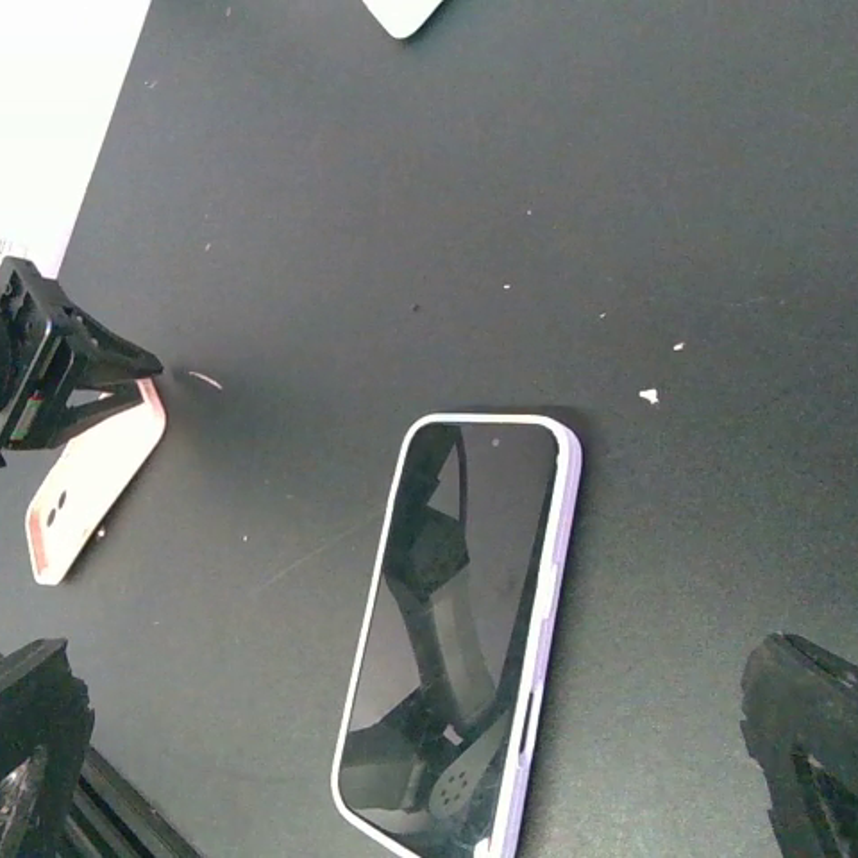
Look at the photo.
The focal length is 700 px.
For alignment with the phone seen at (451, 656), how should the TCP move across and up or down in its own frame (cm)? right by 1.4 / down by 10.2
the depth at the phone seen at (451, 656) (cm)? 23.9
